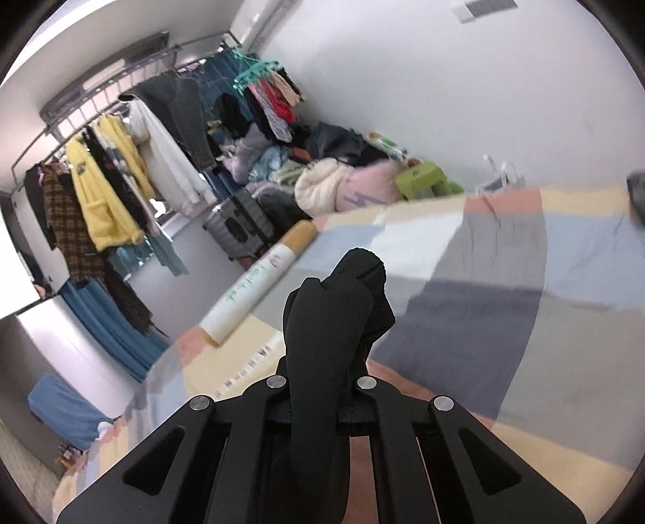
Need the closer of the point at x=432, y=174 and the patchwork bedspread @ x=504, y=250 to the camera. Reply in plain English. When the point at x=432, y=174 and the patchwork bedspread @ x=504, y=250 are compared by distance to the camera, the closer is the patchwork bedspread @ x=504, y=250.
I need to know which of the point at x=267, y=233 and the point at x=367, y=159 is farther from the camera. Reply in plain English. Between the point at x=267, y=233 and the point at x=367, y=159, the greater distance from the camera belongs to the point at x=267, y=233.
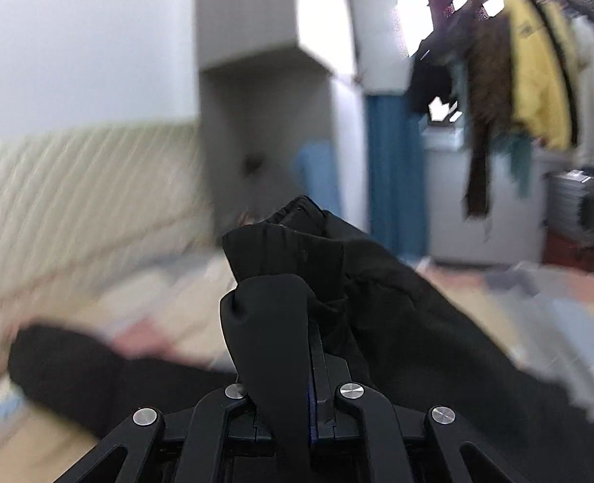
Need the closer of the point at x=110, y=346 and the point at x=510, y=225 to the camera. Reply in plain English. When the point at x=110, y=346 and the point at x=510, y=225 are compared by distance to the camera, the closer is the point at x=110, y=346.
I need to know which of the point at x=343, y=46 and the point at x=443, y=240 is farther from the camera. Reply in plain English. Between the point at x=343, y=46 and the point at x=443, y=240, the greater distance from the camera belongs to the point at x=443, y=240.
